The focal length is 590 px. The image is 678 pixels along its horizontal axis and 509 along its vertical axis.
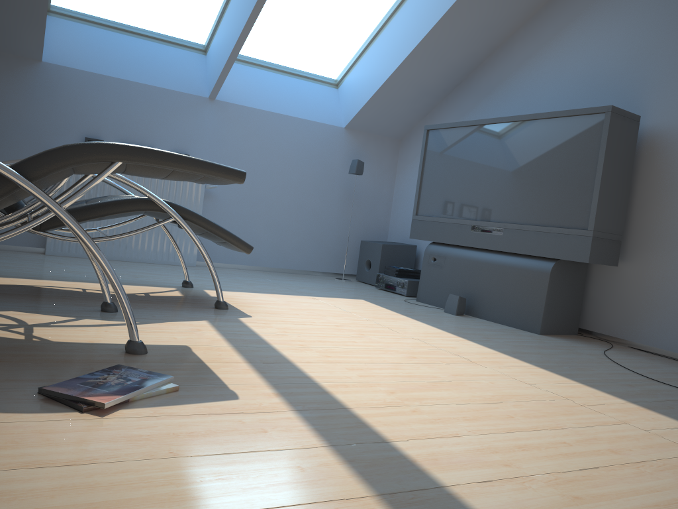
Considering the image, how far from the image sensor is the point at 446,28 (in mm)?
4737

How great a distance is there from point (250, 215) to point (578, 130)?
299 centimetres

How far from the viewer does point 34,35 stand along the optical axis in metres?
4.34

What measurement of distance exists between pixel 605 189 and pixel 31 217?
3090 mm

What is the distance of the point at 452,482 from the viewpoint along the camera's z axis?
4.25ft

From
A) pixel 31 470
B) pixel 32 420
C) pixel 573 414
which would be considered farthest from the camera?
pixel 573 414

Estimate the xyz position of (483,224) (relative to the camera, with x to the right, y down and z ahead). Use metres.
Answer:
(1.05, -0.22, 4.27)

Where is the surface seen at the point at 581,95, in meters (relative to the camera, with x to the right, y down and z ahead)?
(1.74, -1.14, 4.20)

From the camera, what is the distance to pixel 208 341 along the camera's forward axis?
2.36 m

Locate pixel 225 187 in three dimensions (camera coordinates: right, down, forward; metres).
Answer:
(-1.04, -0.61, 5.38)

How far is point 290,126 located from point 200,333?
3487 millimetres

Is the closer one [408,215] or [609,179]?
[609,179]

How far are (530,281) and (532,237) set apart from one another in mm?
293

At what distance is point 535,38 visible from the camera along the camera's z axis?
465cm

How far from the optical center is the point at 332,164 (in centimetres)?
586

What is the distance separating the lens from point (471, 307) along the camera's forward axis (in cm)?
424

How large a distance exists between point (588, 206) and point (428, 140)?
5.38ft

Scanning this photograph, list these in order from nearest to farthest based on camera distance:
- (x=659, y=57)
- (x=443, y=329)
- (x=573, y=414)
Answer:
(x=573, y=414) → (x=443, y=329) → (x=659, y=57)

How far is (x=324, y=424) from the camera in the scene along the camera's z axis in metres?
1.56

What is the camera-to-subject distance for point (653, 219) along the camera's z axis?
11.9 ft

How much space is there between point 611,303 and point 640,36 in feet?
5.76

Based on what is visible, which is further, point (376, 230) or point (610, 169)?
point (376, 230)
